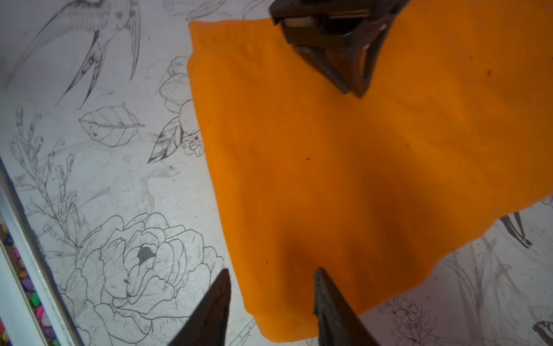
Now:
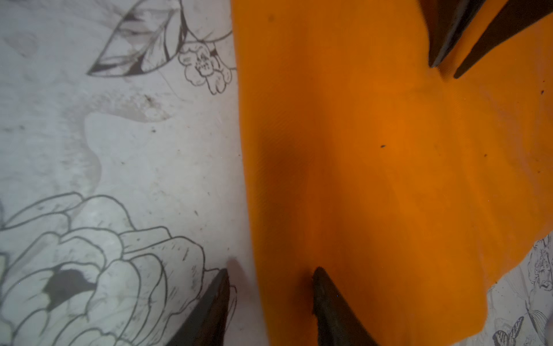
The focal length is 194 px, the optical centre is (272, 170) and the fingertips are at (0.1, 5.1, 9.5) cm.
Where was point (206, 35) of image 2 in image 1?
[192, 131]
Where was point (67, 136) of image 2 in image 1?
[142, 190]
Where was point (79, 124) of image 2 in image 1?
[146, 184]
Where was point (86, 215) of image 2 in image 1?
[150, 222]
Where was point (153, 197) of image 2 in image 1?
[176, 211]
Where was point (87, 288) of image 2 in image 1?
[152, 256]
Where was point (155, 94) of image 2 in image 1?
[173, 164]
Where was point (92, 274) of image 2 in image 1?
[154, 249]
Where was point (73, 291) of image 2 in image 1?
[147, 257]
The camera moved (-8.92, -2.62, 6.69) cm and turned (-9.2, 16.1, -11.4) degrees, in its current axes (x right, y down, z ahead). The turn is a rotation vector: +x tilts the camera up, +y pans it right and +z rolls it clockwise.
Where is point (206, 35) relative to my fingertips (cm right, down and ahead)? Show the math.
In image 1: (192, 131)
Lens distortion: small
With the camera's turn undone = (192, 131) rotated by (9.2, -16.1, 11.4) degrees = (126, 61)
Shift in x = 126 - 206 = -80 px
Pixels from centre = 126 - 272 = -146 px
Depth = (focal length * move right - pixels from centre * move ahead) / shift = (194 * (-8.92) - (-146) * 6.69) / (-80) = (-1730.48 - (-976.74)) / (-80) = -753.74 / (-80) = 9.4 cm
Right of the camera ~ -3.2 cm
Down from the camera ~ -6.1 cm
Offset = (right, down, depth) - fingertips = (-3.2, -6.1, 9.4) - (0.1, 5.1, 9.5) = (-3.3, -11.2, -0.1) cm
Would the fingertips close on that exact spot? no
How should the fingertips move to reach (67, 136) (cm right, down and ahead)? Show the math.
In image 1: (142, 190)
Lens distortion: small, but non-square pixels can throw off triangulation
Depth ~ 7.6 cm
Right of the camera = (x - centre x) * depth / focal length = (67 - 272) * 7.6 / 194 = -8.0 cm
Down from the camera = (y - centre y) * depth / focal length = (136 - 170) * 7.6 / 194 = -1.3 cm
Offset = (right, down, depth) - fingertips = (-8.0, -1.3, 7.6) - (0.1, 5.1, 9.5) = (-8.1, -6.4, -1.9) cm
Would the fingertips close on that exact spot? no
